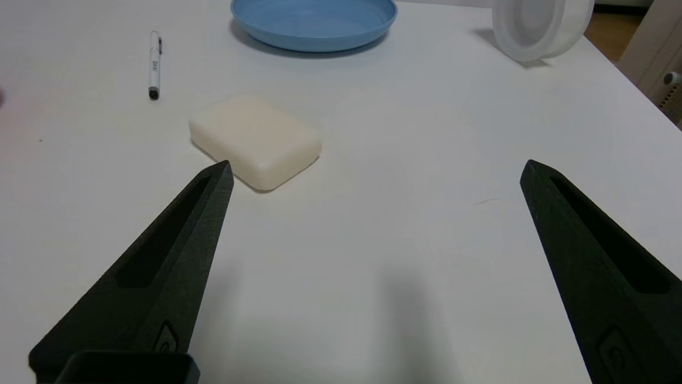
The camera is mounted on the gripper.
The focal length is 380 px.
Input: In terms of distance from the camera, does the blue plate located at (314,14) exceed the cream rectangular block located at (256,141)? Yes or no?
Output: Yes
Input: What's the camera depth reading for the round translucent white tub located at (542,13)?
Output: Roughly 40.7 cm
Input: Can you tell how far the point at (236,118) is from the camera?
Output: Roughly 28.1 cm
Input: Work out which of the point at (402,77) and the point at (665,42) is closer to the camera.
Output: The point at (402,77)
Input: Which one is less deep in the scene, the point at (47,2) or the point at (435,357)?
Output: The point at (435,357)
